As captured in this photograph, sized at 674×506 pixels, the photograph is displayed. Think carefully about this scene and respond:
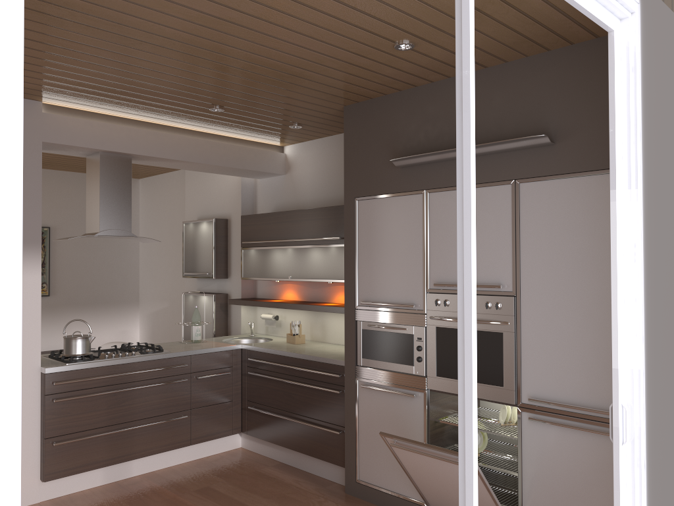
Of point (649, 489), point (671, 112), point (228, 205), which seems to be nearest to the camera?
point (649, 489)

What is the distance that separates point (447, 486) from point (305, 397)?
1.49m

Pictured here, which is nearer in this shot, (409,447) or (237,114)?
(409,447)

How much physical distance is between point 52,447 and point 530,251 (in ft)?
10.9

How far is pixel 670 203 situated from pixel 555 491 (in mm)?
1556

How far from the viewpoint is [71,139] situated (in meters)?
4.10

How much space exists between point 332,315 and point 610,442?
2.61 meters

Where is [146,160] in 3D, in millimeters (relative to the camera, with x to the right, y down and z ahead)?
(-1534, -745, 4700)

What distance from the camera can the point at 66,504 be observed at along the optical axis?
3.89 metres

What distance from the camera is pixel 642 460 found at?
7.28ft

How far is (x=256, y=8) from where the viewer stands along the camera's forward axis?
253 cm

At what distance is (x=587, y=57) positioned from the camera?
2907 mm

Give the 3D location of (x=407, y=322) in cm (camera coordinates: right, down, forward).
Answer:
(44, 44, 370)

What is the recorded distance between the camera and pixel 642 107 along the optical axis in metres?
2.27

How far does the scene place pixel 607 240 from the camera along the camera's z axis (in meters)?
2.84

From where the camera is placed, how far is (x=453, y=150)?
3323 millimetres

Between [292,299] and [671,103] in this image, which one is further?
[292,299]

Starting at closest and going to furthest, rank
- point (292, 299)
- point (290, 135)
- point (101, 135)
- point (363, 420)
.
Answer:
point (363, 420) → point (101, 135) → point (290, 135) → point (292, 299)

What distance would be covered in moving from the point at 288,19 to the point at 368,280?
6.05ft

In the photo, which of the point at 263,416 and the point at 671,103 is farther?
the point at 263,416

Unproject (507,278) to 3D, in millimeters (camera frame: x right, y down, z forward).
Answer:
(937, 140, 3213)

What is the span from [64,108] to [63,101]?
0.47 feet

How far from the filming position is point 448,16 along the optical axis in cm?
261
